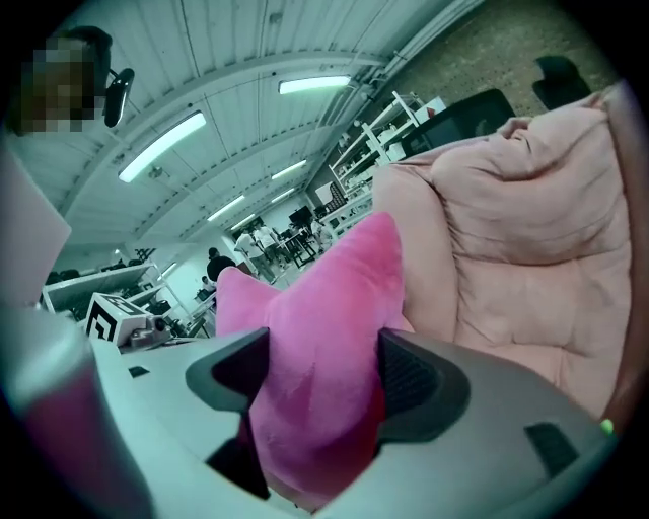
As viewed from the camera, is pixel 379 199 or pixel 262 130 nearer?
pixel 379 199

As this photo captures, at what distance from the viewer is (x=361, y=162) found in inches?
129.54

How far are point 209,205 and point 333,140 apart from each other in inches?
162.09

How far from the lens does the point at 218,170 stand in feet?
7.991

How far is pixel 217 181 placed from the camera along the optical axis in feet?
9.589

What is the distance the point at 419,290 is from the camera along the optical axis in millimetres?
235

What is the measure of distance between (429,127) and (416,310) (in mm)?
709

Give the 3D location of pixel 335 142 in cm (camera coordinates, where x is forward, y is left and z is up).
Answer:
(401.8, -31.9, 337.8)

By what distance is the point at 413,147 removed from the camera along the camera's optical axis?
53.6 cm

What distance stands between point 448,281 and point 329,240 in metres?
3.157

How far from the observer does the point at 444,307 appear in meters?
0.225

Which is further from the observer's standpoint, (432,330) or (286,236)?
(286,236)

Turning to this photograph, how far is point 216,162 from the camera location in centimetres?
232.4

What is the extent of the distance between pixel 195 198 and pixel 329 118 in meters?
3.571

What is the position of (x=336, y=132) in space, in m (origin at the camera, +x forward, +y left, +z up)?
(3.734, -0.335, 3.531)

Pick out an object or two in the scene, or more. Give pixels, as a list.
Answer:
- padded chair (507, 234)
- pillow (326, 325)

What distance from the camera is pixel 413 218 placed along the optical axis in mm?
253

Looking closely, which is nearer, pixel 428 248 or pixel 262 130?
pixel 428 248
